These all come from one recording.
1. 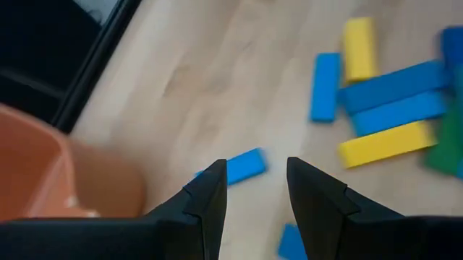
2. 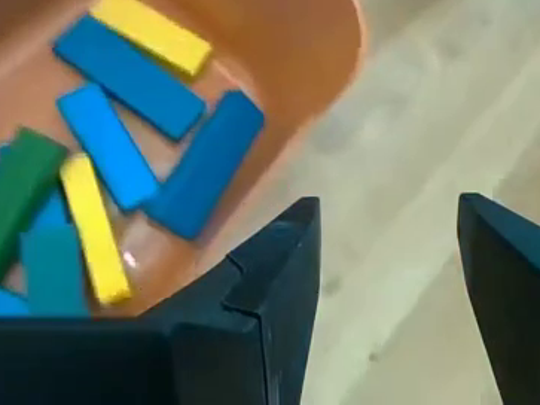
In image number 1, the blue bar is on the right.
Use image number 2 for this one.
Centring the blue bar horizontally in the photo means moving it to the right.
